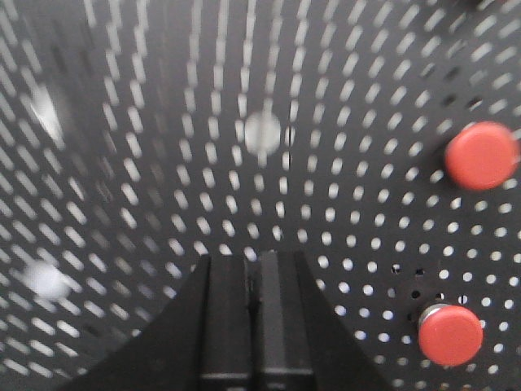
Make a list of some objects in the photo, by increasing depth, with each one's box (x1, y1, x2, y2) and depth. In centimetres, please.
red round cap: [445, 122, 520, 191], 23.1 cm
red round cap: [418, 305, 484, 367], 24.7 cm

